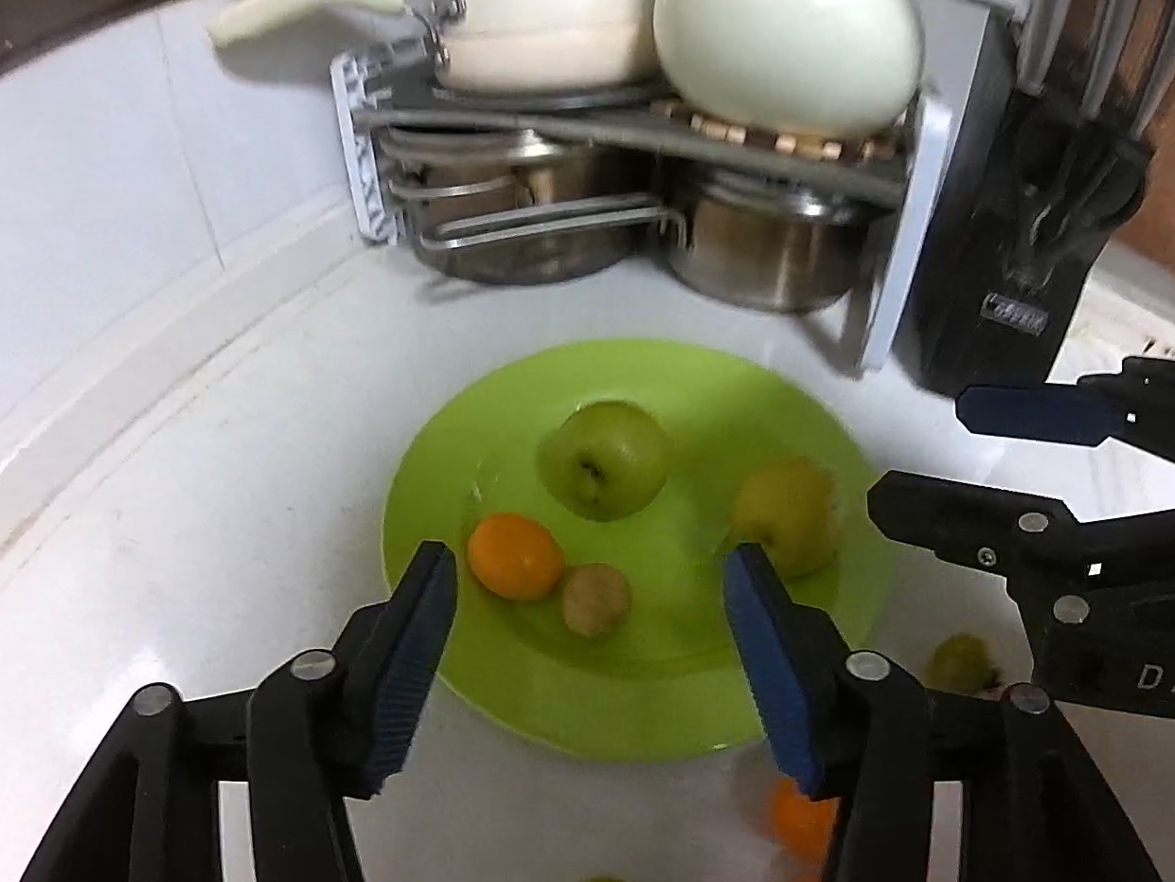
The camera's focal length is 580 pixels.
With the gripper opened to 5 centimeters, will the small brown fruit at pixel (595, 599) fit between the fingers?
yep
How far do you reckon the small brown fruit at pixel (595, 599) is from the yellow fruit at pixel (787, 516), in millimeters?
About 77 millimeters apart.
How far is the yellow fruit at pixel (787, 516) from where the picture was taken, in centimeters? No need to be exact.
21 centimeters from the camera.
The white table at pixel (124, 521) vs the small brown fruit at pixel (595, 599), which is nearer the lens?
It's the small brown fruit.
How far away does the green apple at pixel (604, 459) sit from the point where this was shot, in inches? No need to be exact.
The depth is 9 inches.
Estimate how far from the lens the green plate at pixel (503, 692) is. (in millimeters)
Around 185 millimeters.
